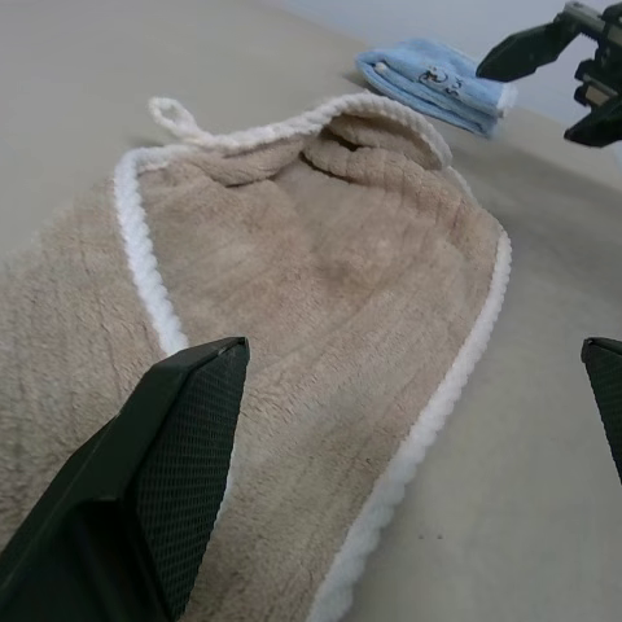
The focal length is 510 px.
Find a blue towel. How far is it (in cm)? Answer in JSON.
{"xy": [424, 74], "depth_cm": 47.7}
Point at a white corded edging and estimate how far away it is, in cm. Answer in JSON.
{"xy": [332, 601], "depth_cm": 12.7}
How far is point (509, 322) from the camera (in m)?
0.255
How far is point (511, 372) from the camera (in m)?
0.228
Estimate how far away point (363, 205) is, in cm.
28.4
